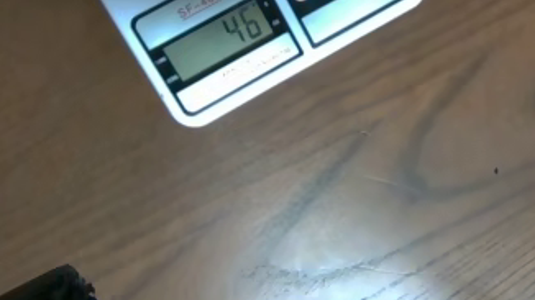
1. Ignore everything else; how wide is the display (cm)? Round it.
About 2 centimeters.
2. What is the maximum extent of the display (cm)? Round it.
About 5 centimeters.
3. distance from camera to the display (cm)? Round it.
About 27 centimeters.
